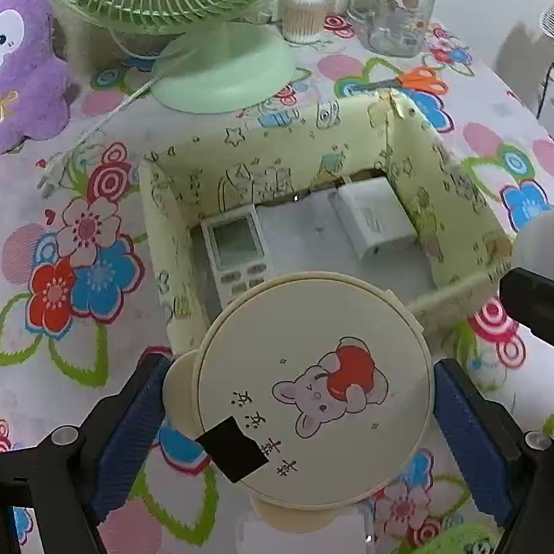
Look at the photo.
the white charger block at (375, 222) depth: 28 cm
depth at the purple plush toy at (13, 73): 28 cm
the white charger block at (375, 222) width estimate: 5 cm
